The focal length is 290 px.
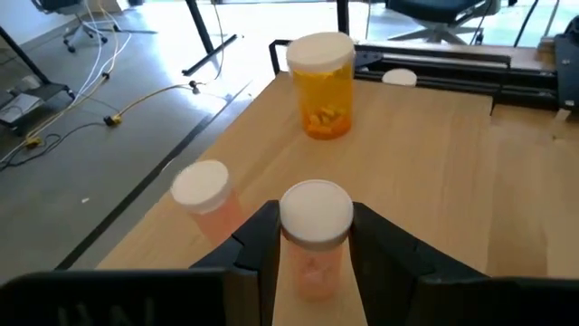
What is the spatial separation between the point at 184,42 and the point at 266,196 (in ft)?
11.82

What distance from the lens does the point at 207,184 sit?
0.433ft

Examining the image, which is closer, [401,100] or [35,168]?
[401,100]

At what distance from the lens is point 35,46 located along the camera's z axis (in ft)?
12.76

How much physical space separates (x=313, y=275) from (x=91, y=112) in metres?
3.03

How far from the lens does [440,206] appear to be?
6.74 inches

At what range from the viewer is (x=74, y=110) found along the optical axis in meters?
2.62

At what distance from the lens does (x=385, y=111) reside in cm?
23.8

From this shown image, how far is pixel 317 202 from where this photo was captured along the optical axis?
0.343ft

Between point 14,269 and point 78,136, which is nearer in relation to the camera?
point 14,269

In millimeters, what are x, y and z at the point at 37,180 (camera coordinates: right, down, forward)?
(-1768, 105, 2007)

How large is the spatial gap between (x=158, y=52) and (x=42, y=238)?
2293mm

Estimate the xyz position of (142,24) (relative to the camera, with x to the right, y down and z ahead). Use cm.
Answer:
(-204.6, -191.9, 395.7)

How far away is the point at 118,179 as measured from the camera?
1.87m

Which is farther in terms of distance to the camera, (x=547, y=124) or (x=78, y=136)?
(x=78, y=136)

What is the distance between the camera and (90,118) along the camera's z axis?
2472 mm

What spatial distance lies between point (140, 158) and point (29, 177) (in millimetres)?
840

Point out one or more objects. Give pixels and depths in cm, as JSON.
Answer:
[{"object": "white cap", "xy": [316, 213], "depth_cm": 10.2}, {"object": "pink bottle", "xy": [312, 258], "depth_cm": 10.6}, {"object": "light-wood shelf", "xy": [425, 163], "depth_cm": 19.5}, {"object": "orange bottle", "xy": [325, 86], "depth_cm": 19.3}]
